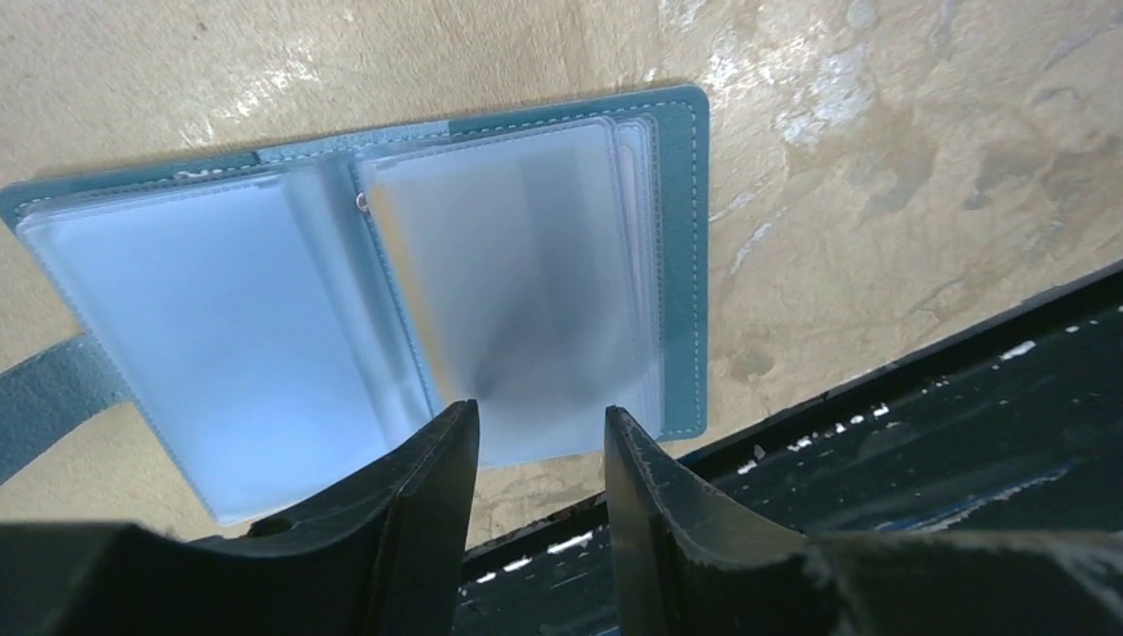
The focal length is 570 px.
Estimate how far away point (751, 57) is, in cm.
12.6
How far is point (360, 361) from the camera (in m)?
0.155
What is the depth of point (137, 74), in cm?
11.9
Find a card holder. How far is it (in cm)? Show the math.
Location: (306, 248)
Edge pixels: (107, 355), (703, 264)
Span in pixels = √((703 - 107)² + (355 - 264)²) = 603 px
True span ≈ 14.9 cm
Distance from the camera = focal length · true span / span in pixels = 570 · 14.9 / 603 = 14.1 cm
